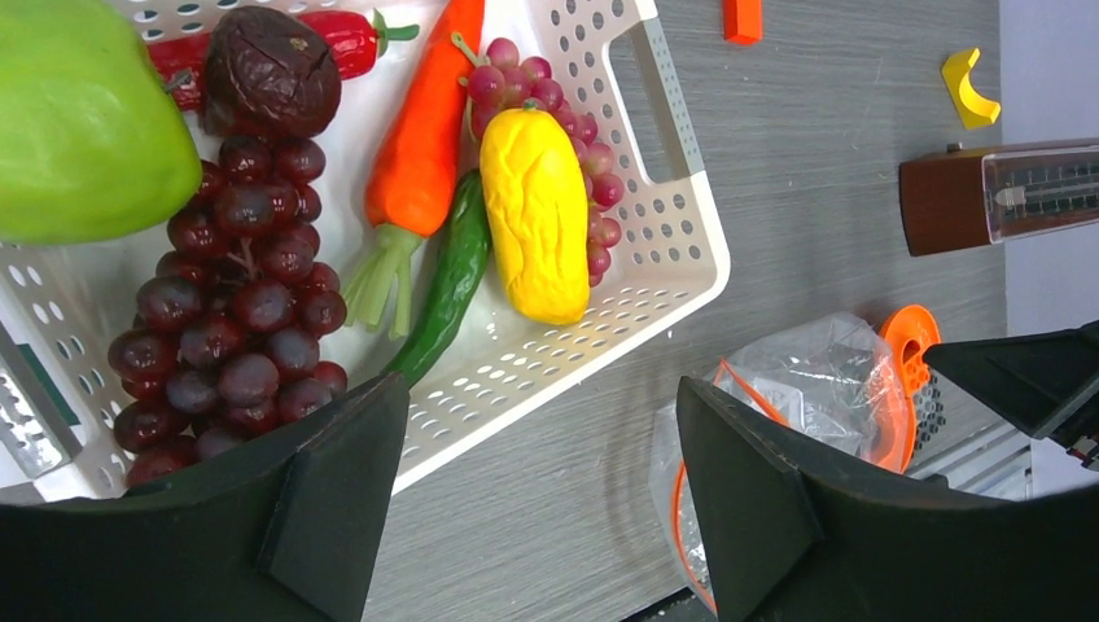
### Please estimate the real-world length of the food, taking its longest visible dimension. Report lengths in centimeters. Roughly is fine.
12 cm

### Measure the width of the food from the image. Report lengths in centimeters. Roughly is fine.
5 cm

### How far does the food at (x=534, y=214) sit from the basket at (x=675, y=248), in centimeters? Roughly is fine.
10 cm

